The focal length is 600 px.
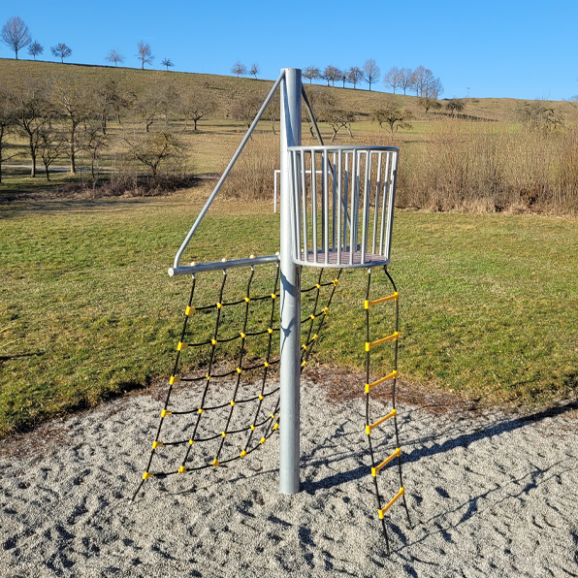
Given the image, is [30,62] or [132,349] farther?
[30,62]

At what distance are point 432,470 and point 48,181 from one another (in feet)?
74.7

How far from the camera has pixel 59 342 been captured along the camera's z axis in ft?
20.2

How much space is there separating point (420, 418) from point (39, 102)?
2293cm

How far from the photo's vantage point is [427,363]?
5612 mm

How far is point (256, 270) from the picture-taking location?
10047 millimetres

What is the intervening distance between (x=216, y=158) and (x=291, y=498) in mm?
28664

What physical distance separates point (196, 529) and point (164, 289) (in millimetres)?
5593

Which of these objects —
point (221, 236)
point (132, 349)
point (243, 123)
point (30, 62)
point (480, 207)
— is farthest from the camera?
point (30, 62)

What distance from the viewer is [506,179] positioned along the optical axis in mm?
16177

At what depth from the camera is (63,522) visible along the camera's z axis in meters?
3.22

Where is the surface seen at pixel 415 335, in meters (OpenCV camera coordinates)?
(1.35, 0.49, 6.44)

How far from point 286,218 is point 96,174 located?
69.9 feet

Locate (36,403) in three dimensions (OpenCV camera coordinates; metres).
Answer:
(-1.97, 0.90, 4.71)

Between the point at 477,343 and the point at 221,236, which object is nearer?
the point at 477,343

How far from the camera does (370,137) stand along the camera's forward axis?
19.4 meters

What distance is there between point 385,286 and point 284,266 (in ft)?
19.3

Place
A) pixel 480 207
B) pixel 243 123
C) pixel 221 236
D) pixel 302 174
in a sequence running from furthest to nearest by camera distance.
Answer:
pixel 243 123 > pixel 480 207 > pixel 221 236 > pixel 302 174

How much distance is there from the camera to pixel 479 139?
16210 millimetres

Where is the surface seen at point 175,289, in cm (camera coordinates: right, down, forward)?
(-159, 1, 845)

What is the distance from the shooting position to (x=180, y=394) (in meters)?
5.00

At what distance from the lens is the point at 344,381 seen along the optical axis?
207 inches

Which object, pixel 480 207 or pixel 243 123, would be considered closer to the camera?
pixel 480 207
